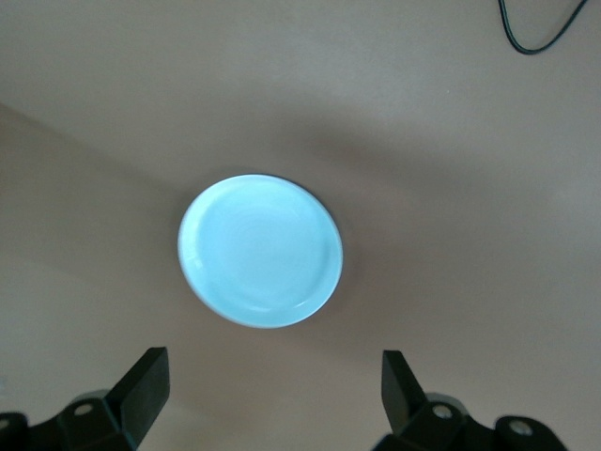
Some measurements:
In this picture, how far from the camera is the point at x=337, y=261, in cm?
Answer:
40.8 cm
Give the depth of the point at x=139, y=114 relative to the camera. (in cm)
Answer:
39.0 cm
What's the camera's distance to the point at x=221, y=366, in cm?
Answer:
49.1 cm
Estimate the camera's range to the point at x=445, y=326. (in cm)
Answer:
43.0 cm
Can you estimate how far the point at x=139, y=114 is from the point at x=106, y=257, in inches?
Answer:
7.4 in
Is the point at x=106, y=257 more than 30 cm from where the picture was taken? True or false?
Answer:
True
